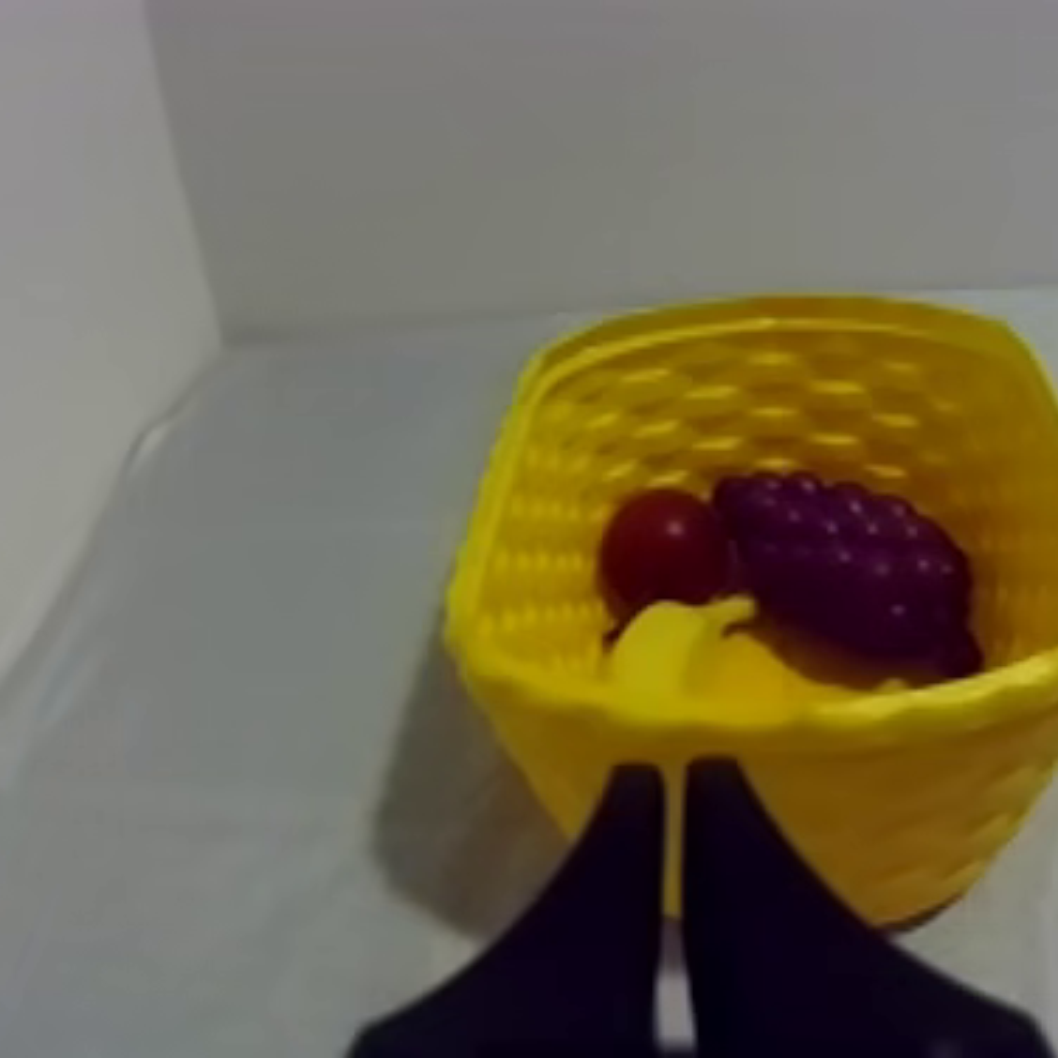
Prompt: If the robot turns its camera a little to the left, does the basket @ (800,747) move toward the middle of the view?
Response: no

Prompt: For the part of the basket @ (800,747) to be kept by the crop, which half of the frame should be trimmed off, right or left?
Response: left

